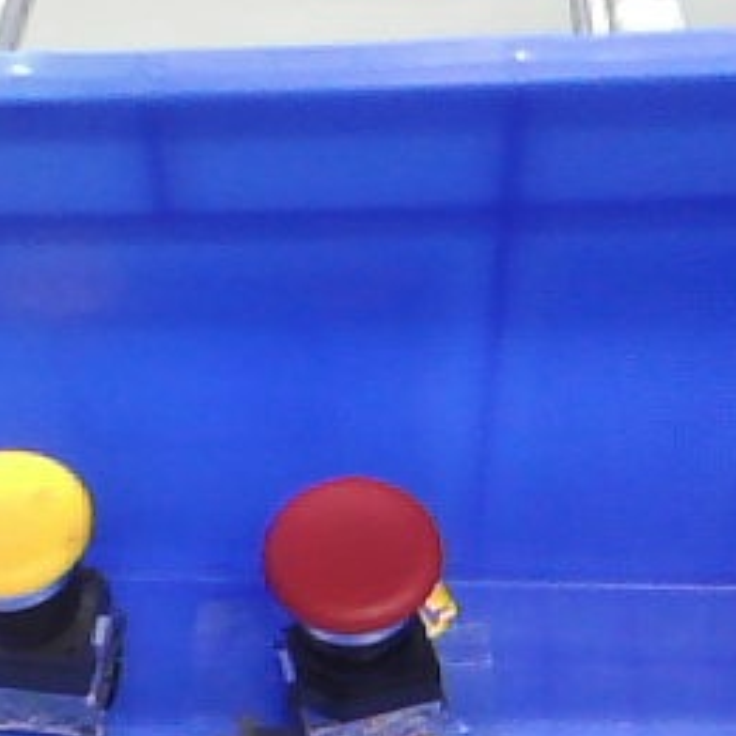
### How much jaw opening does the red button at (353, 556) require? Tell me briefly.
Just about 0.037 meters.

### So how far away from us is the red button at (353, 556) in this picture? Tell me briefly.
Roughly 0.297 meters.

